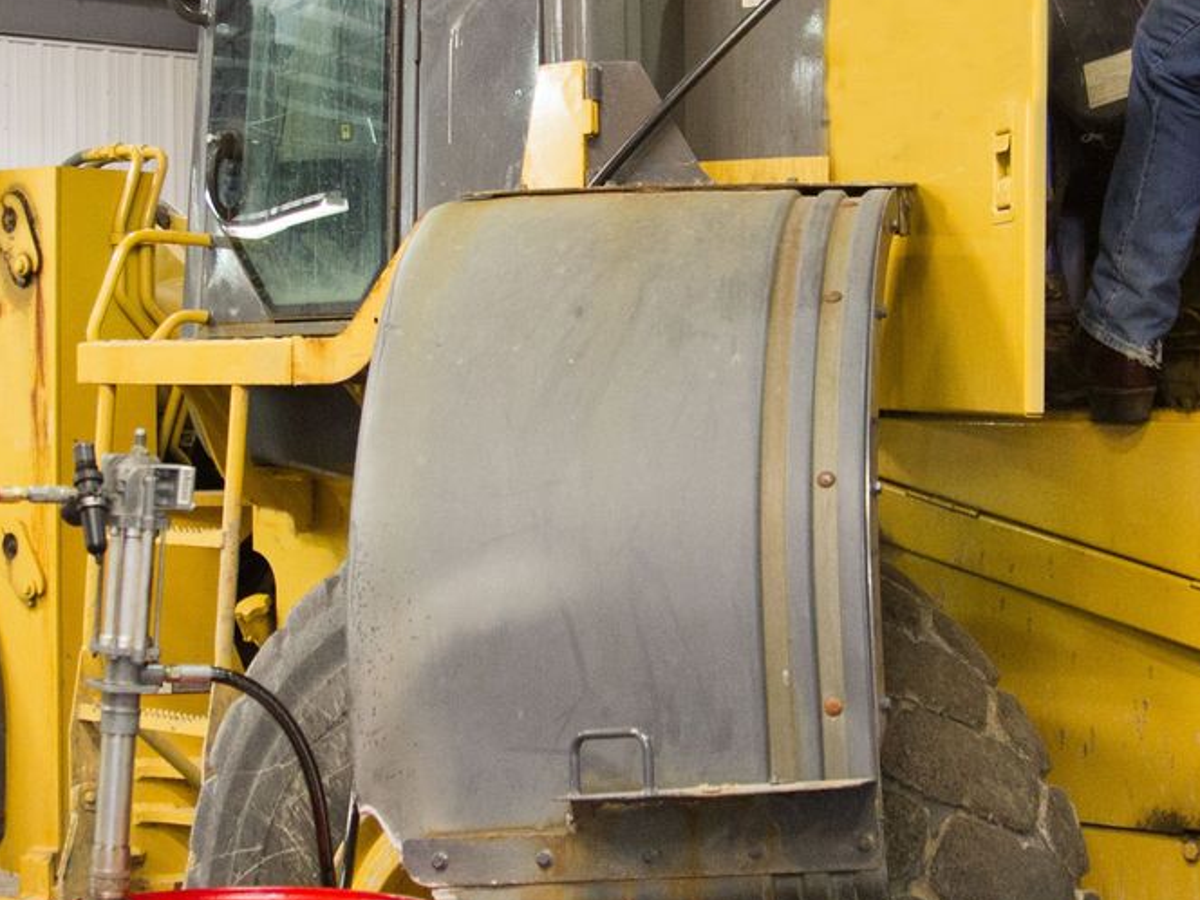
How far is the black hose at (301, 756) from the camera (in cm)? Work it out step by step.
Endpoints: (221, 669), (339, 887)
Real span ~ 30.5 cm
Span in pixels = sqrt((339 - 221)**2 + (887 - 669)**2) = 248 px
Focal length ~ 2630 px
Distance = focal length * real span / span in pixels = 2630 * 30.5 / 248 = 323.4 cm
